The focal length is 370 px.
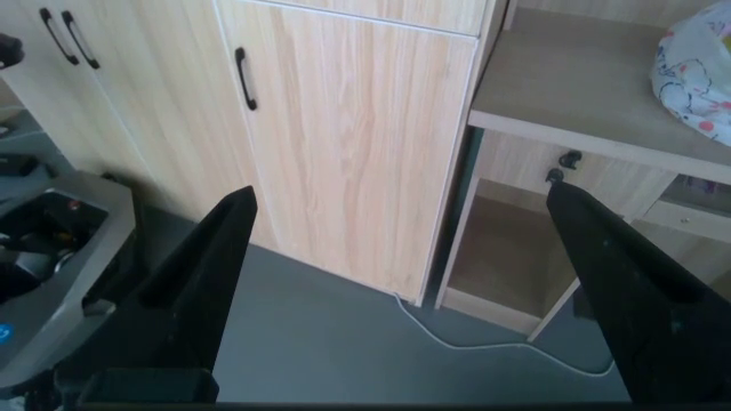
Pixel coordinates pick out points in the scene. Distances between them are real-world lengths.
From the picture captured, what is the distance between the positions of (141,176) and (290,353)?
27.10 inches

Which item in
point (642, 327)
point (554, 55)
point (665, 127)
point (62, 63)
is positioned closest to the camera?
point (642, 327)

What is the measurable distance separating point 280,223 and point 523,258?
0.70 meters

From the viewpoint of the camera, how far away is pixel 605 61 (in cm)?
69.4

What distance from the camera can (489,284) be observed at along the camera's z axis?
103.0 centimetres

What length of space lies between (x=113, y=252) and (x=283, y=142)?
57.1 cm

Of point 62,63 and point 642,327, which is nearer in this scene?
point 642,327

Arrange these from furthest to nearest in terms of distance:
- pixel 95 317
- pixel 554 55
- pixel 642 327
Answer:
1. pixel 95 317
2. pixel 554 55
3. pixel 642 327

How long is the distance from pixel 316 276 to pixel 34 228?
83.0 cm

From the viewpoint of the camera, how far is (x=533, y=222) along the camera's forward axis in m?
1.16

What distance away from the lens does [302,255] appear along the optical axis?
1088mm

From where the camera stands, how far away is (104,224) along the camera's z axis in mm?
1011

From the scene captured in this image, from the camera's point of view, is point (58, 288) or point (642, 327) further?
point (58, 288)

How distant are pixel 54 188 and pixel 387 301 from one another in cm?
102.5

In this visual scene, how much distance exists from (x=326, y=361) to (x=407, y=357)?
0.22 metres

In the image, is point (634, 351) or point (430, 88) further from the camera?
point (430, 88)

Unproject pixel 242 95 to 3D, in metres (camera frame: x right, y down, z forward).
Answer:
(-0.241, -0.244, 0.738)

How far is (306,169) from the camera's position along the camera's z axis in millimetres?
824

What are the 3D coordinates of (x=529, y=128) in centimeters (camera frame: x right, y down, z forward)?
(25.5, -14.0, 57.8)

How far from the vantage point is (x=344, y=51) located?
60.0 centimetres

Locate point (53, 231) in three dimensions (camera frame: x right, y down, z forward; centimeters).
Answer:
(-90.9, 3.4, 108.8)

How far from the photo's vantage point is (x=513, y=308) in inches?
39.02

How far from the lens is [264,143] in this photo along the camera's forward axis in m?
0.81
